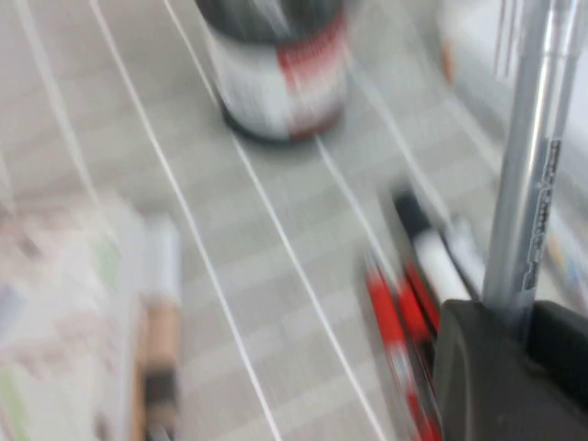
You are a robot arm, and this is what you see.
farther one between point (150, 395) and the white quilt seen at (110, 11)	white quilt not visible
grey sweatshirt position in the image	not in this picture
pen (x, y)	(527, 164)
